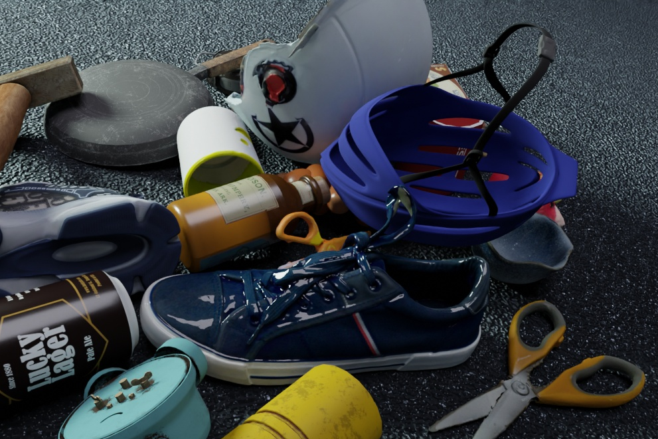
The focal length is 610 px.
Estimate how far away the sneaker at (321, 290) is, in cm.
49.7
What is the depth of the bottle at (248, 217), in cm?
58.1
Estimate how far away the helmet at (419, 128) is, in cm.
54.9
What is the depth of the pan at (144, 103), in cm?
77.5
